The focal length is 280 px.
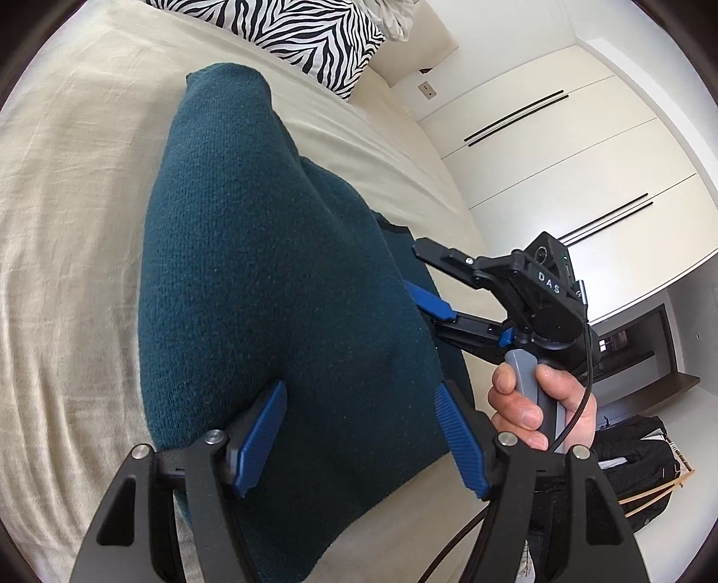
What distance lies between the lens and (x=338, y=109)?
1.310 ft

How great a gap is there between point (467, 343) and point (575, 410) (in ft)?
0.36

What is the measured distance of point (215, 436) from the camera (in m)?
0.07

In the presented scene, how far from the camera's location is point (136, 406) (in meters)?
0.08

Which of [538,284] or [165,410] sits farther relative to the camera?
[538,284]

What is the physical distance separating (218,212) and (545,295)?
17.8 centimetres

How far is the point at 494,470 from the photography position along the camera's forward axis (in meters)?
0.06

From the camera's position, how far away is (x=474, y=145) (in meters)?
1.67

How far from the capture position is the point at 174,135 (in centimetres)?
9.7

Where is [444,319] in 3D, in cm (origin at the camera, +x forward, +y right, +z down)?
(21.7, 6.8, 0.9)

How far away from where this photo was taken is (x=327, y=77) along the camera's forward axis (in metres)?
0.43

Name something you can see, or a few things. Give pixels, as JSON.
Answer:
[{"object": "zebra-striped pillow", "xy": [310, 35]}, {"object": "cream bed sheet", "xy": [76, 189]}, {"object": "dark teal knitted garment", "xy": [269, 278]}, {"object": "black bag", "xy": [637, 467]}]

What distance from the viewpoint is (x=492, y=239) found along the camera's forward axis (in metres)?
1.62

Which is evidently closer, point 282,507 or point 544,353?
point 282,507

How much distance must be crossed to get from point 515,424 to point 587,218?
1.74 meters

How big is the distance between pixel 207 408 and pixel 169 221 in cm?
7.1

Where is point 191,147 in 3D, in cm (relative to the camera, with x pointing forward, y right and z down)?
(8.9, -7.5, -7.1)

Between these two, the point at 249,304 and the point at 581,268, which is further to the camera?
the point at 581,268
